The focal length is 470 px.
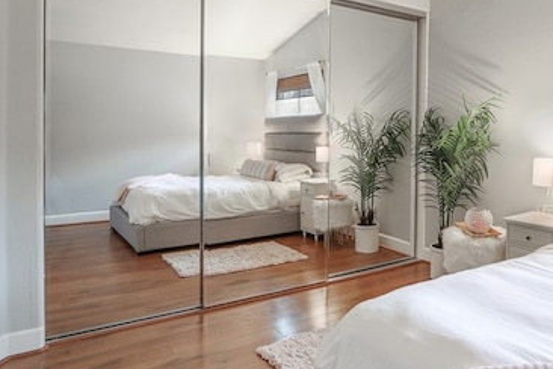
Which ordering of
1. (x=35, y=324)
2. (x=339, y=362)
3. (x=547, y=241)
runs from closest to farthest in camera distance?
(x=339, y=362) < (x=547, y=241) < (x=35, y=324)

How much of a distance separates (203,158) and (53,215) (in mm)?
862

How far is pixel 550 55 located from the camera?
2.12 m

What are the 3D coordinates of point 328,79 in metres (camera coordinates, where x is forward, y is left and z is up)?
(3.49, -0.40, 0.80)

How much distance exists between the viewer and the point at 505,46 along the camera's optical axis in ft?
7.94

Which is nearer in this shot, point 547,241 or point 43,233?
point 547,241

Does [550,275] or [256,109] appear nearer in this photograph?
[550,275]

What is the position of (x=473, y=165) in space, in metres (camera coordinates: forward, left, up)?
(3.09, -1.38, 0.13)

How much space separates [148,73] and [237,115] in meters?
0.60

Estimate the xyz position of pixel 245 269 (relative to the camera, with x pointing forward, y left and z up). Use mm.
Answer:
(3365, 188, -576)

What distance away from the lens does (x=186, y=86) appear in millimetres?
3042

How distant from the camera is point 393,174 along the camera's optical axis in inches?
150

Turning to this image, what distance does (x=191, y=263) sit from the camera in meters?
3.19

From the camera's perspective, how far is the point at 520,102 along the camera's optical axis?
237 cm

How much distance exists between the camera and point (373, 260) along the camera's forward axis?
3882 mm

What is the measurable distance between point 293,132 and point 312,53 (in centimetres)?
60

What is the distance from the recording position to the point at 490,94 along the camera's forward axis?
2660 millimetres

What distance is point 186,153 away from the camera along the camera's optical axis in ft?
10.1

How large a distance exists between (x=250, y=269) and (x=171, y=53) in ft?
5.01

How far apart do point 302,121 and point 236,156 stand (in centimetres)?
56

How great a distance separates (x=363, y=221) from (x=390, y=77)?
4.00 ft

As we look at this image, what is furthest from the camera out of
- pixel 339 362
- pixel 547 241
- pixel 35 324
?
pixel 35 324

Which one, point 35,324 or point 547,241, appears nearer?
point 547,241
